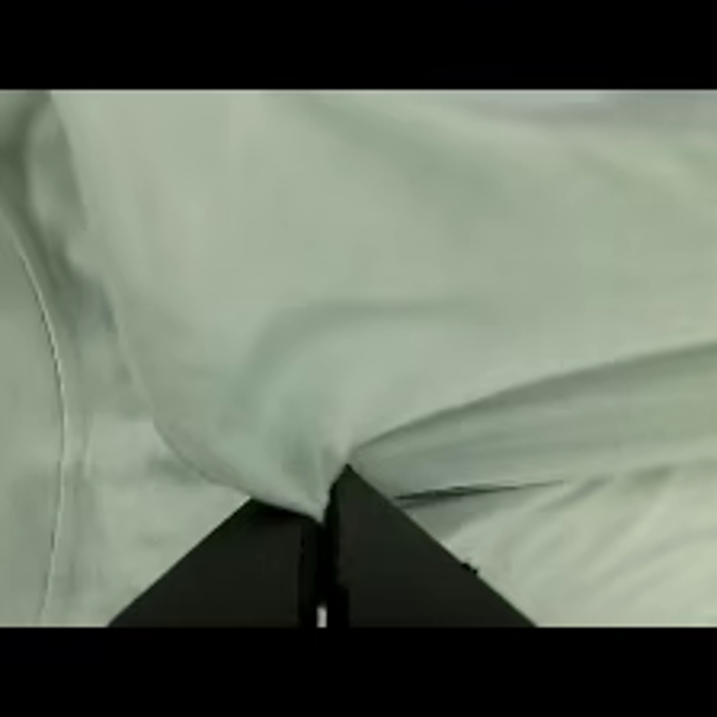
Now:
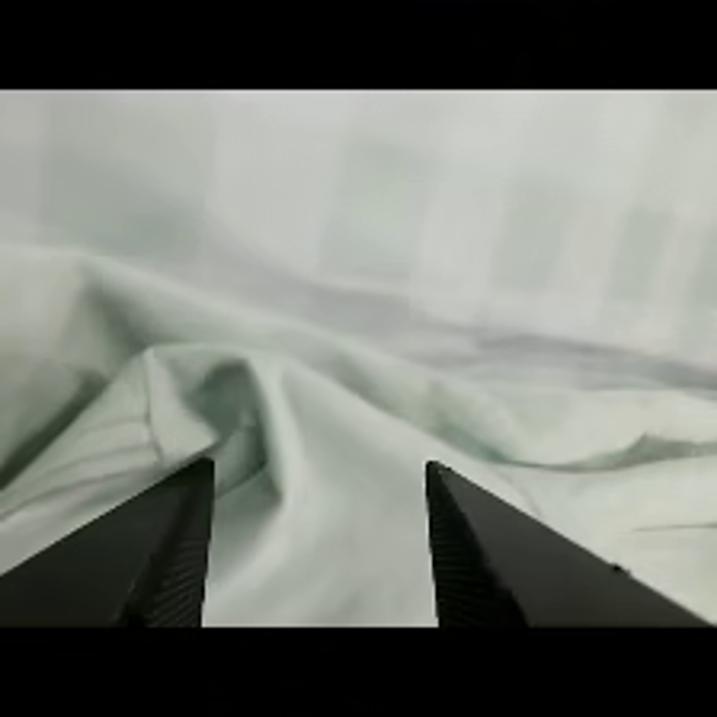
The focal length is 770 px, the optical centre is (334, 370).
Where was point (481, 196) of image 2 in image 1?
out of view
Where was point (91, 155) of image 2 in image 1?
out of view
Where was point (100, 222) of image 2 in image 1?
out of view
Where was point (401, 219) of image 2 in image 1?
out of view
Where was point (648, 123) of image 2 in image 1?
out of view
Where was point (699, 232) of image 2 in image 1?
out of view
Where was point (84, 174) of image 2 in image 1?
out of view
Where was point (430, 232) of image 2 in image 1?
out of view
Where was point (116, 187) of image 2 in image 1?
out of view
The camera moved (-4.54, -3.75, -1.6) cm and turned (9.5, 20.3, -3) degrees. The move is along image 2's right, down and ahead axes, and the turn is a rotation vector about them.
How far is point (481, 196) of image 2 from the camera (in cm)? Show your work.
Same point in image 1: out of view, so can't triangulate
Estimated depth ≈ 25.8 cm
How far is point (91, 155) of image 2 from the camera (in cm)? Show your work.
Same point in image 1: out of view, so can't triangulate
Estimated depth ≈ 16.9 cm
